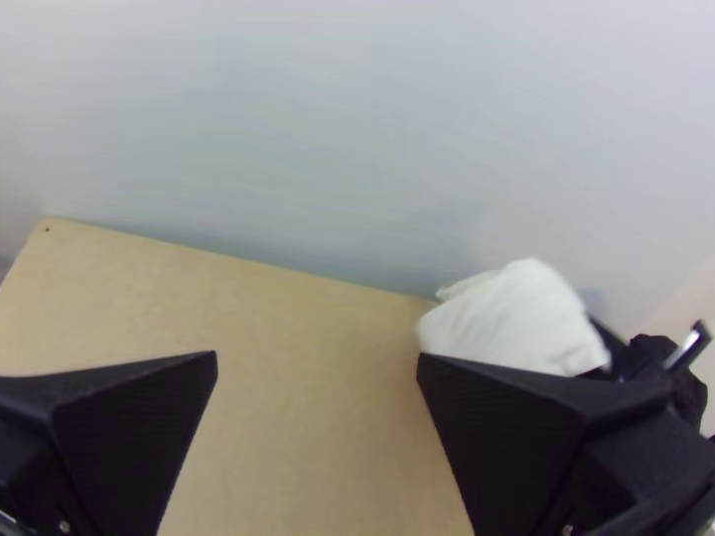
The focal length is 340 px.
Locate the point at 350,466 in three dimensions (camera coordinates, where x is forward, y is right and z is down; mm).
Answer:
(327, -3, 213)

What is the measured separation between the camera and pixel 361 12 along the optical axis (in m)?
0.250

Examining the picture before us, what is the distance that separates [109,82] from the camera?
10.01 inches

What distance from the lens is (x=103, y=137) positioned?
0.987 feet

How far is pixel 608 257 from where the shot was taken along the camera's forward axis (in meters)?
0.548

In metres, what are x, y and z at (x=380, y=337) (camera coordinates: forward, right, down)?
(0.450, 0.032, 0.093)

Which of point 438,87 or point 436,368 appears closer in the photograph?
point 436,368

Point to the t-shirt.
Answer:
(508, 318)

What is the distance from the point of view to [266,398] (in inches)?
13.52

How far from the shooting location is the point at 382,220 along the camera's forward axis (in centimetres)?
45.0

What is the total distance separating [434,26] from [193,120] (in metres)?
0.266

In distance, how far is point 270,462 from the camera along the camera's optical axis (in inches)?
11.86

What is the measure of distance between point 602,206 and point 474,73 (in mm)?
328

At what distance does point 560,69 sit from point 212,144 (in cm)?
40.6

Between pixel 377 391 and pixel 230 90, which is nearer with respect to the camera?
pixel 230 90

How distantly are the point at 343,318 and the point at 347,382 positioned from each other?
0.295 feet

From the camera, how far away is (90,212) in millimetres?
375

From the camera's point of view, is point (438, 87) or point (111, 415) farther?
point (438, 87)
